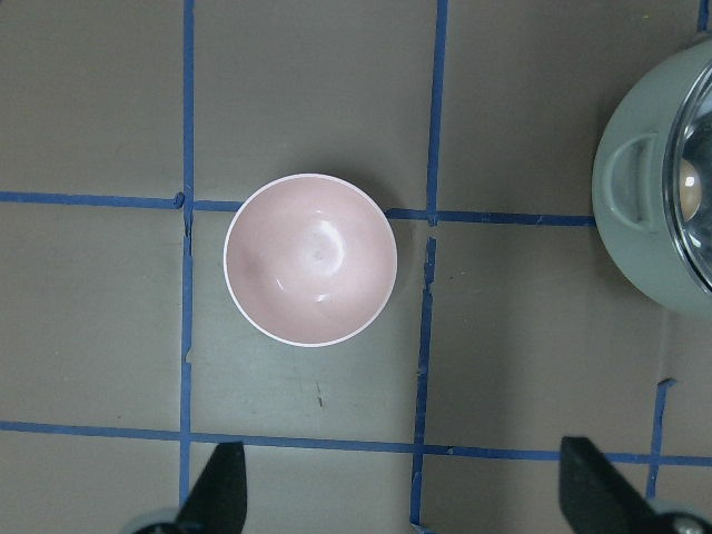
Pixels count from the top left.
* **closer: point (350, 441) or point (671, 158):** point (671, 158)
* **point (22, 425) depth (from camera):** 21.1 inches
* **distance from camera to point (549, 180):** 19.5 inches
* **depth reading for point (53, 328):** 20.6 inches
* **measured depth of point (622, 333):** 20.1 inches
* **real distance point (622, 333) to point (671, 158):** 8.1 inches
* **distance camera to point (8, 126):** 19.8 inches
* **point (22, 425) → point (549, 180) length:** 23.3 inches
